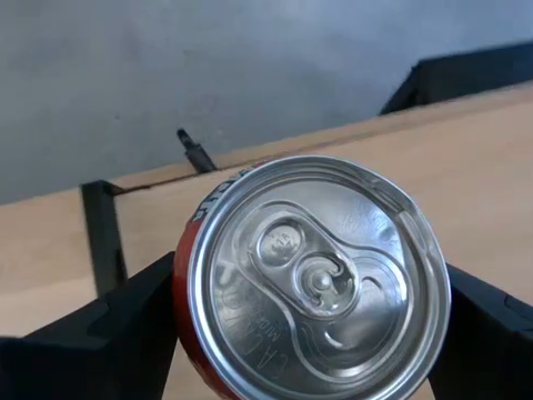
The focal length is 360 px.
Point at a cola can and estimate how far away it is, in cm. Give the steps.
Position in the image: (311, 295)
Edge pixels: (173, 277), (448, 277)
Apparent size = 448 - 173 = 275 px
Physical size: about 5.9 cm
Distance = focal length * physical size / apparent size = 360 * 5.9 / 275 = 7.7 cm
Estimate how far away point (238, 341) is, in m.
0.073
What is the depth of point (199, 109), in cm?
120.1
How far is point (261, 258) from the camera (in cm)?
7.7
